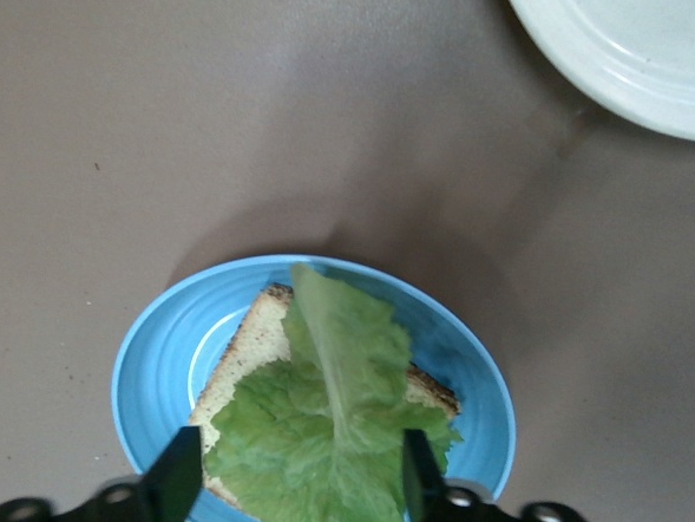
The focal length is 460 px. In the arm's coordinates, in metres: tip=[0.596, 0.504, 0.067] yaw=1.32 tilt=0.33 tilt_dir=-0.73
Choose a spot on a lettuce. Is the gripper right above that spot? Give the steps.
Lettuce: pixel (333, 410)
Spot straight below the gripper: (324, 379)
Error right in the image ~ 0.004 m
Error up in the image ~ -0.015 m
Image right, in the arm's axes = (cos(yaw), sin(yaw)) = (cos(1.32), sin(1.32)) = (0.248, 0.969)
Image up, in the arm's axes = (-sin(yaw), cos(yaw)) = (-0.969, 0.248)
Move = error right * image right + error up * image up = 0.004 * (0.248, 0.969) + (-0.015) * (-0.969, 0.248) = (0.016, 0.000) m
Goal = tip + move = (0.596, 0.504) + (0.016, 0.000) = (0.612, 0.504) m
Length of the move = sqrt(0.016**2 + 0.000**2) = 0.016 m
Lined up (within 0.02 m)? 0.016 < 0.02, so yes
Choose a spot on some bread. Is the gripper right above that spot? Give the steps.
Bread: pixel (251, 344)
Spot straight below the gripper: (324, 379)
Error right in the image ~ -0.038 m
Error up in the image ~ 0.005 m
Image right, in the arm's axes = (cos(yaw), sin(yaw)) = (cos(1.32), sin(1.32)) = (0.248, 0.969)
Image up, in the arm's axes = (-sin(yaw), cos(yaw)) = (-0.969, 0.248)
Move = error right * image right + error up * image up = -0.038 * (0.248, 0.969) + 0.005 * (-0.969, 0.248) = (-0.014, -0.036) m
Goal = tip + move = (0.596, 0.504) + (-0.014, -0.036) = (0.582, 0.468) m
Length of the move = sqrt((-0.014)**2 + (-0.036)**2) = 0.039 m
Lined up (within 0.02 m)? 0.039 >= 0.02, so no
